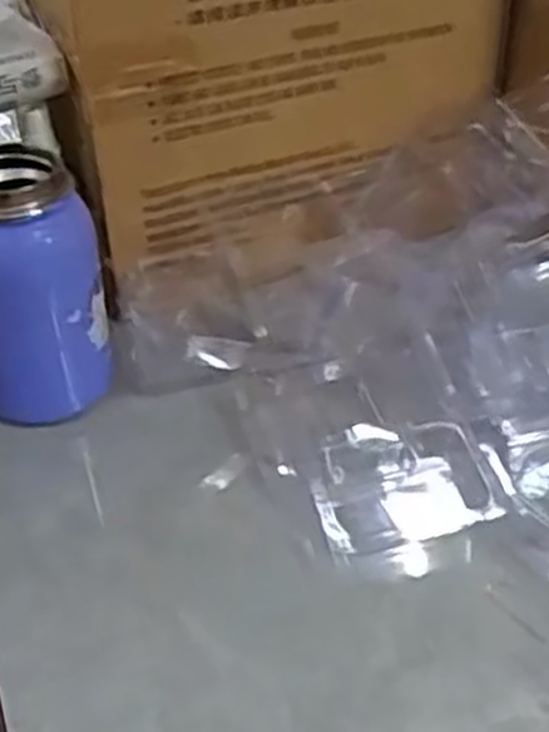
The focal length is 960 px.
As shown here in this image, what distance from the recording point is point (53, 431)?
549 mm

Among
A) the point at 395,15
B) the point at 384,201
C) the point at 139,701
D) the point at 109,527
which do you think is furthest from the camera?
the point at 384,201

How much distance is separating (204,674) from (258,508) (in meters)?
0.100

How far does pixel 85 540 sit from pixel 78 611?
0.043 meters

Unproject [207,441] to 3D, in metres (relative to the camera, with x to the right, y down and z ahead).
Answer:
(-0.036, 0.041, 0.540)

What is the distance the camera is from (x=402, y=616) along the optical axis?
1.487 ft

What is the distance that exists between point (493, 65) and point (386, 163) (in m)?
0.094

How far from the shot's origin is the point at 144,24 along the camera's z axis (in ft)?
1.662

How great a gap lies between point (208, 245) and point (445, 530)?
0.779ft

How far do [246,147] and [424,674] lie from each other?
320 millimetres

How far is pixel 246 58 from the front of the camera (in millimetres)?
545

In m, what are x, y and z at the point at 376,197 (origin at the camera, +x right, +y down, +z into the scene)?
(0.070, -0.116, 0.650)

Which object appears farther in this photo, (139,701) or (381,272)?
(381,272)

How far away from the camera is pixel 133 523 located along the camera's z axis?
19.76 inches

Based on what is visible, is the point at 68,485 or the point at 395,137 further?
the point at 395,137

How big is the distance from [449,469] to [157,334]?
0.631ft

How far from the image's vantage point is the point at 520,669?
1.400 ft

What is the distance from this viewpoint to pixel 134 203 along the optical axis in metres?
0.574

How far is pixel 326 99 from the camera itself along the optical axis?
1.931 feet

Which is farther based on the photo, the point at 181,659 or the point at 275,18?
the point at 275,18

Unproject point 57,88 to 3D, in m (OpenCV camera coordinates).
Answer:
(-0.121, -0.156, 0.539)

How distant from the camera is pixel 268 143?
0.588 metres

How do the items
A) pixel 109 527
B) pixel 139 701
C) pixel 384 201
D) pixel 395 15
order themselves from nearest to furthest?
pixel 139 701, pixel 109 527, pixel 395 15, pixel 384 201
